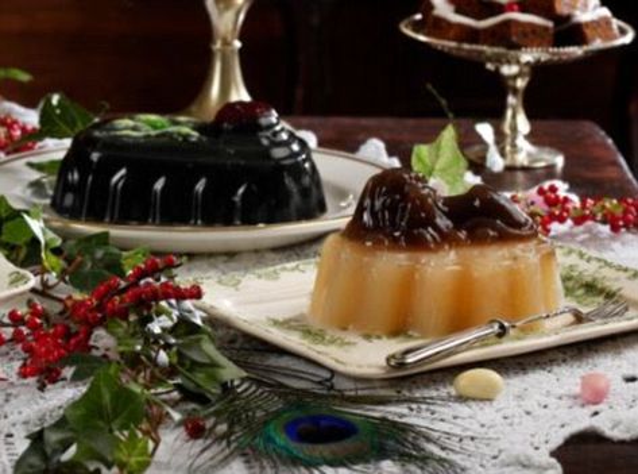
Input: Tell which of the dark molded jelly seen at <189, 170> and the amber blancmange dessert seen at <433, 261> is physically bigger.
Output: dark molded jelly
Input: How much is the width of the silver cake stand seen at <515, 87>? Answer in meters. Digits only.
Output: 0.20
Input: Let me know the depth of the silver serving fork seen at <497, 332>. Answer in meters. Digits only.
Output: 1.77
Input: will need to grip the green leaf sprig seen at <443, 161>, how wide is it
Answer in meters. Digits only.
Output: 0.05
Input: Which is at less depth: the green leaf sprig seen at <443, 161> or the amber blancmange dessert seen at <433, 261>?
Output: amber blancmange dessert
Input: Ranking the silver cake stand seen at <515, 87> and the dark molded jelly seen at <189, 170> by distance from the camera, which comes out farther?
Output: silver cake stand
